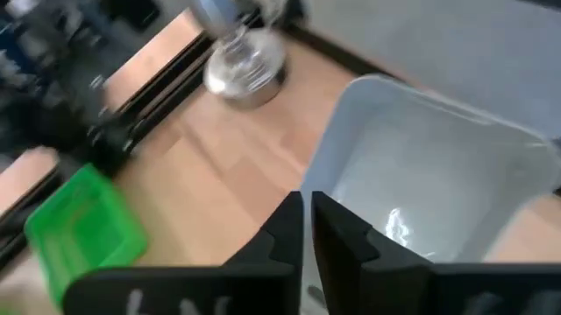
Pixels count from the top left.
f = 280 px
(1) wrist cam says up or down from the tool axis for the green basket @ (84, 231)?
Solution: down
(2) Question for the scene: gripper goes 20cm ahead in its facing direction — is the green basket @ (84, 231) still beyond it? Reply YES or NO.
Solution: YES
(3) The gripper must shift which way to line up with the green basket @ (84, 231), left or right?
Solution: left
